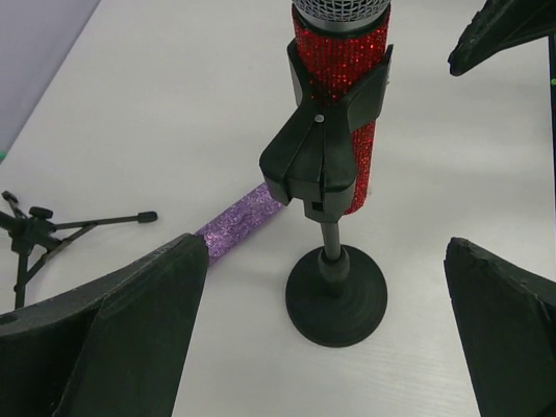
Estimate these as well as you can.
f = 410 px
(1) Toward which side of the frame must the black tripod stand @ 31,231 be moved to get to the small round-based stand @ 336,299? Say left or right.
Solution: right
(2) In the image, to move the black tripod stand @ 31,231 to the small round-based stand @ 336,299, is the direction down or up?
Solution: down
